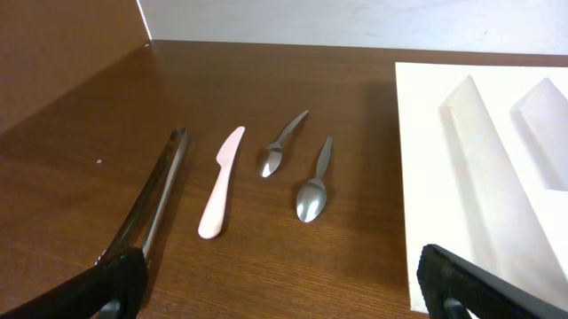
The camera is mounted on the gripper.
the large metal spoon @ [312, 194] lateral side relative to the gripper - right
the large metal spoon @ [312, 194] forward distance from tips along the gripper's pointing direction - 6 inches
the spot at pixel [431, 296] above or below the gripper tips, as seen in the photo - below
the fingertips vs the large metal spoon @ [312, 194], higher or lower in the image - lower
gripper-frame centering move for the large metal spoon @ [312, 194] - right by 1 inch, down by 3 inches
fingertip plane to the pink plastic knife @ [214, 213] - 6 inches
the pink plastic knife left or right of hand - left
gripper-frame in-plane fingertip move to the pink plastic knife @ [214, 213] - left by 3 inches, down by 4 inches
